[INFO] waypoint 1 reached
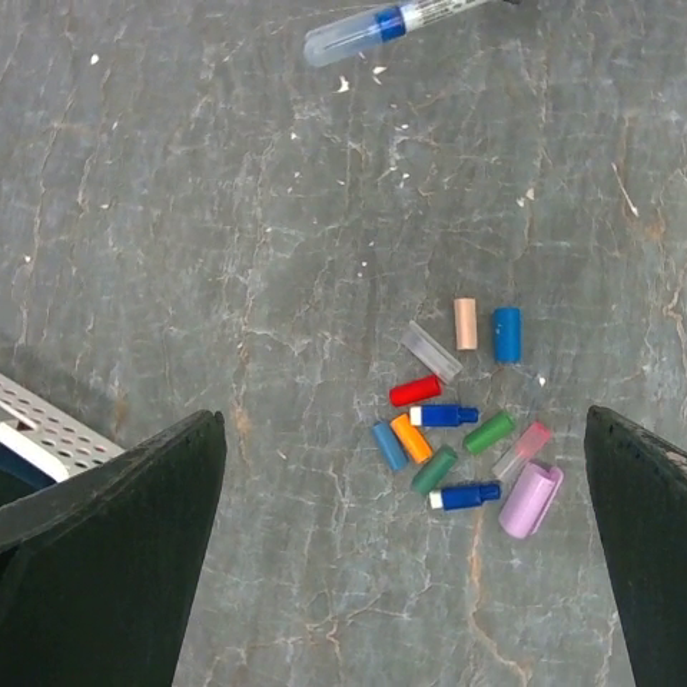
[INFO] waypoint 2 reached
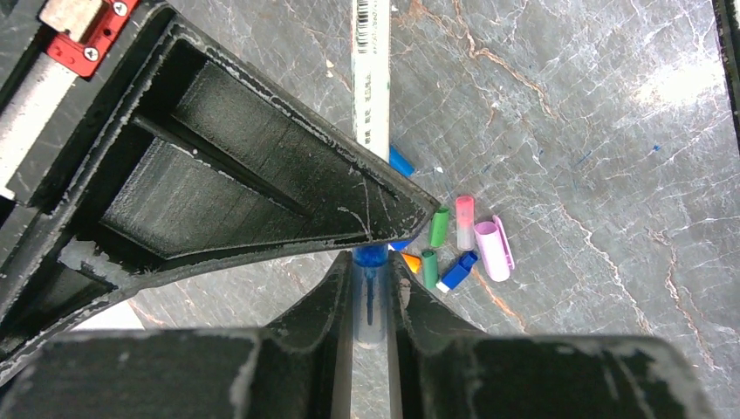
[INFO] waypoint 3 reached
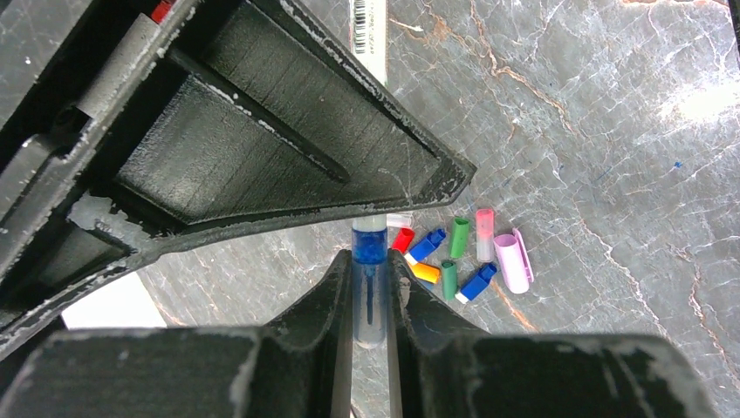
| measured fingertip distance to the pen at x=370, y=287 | 3cm |
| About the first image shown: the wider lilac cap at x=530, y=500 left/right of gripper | Right |
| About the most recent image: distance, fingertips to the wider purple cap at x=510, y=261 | 15cm |
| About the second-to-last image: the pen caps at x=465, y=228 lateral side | Right |
